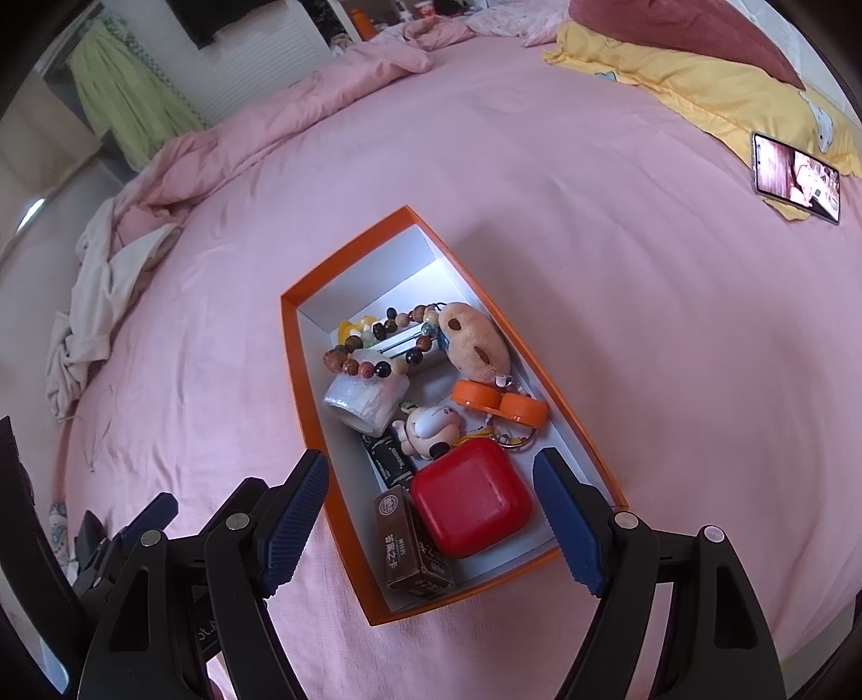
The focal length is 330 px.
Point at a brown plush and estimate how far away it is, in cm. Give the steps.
Position in the image: (474, 340)
Edges: (445, 305), (502, 386)
Size in pixels = √((502 − 445)² + (386 − 305)²) = 99 px
True size ≈ 5.6 cm
Depth = focal length × true size / size in pixels = 330 × 5.6 / 99 = 18.7 cm
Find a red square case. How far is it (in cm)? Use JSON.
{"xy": [469, 498], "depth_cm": 14.5}
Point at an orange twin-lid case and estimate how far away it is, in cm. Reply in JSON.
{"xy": [499, 404], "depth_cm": 18.4}
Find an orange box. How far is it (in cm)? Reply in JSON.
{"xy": [302, 399], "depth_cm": 19.5}
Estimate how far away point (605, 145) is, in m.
0.276
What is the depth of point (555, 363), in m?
0.203
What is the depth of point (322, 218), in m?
0.387
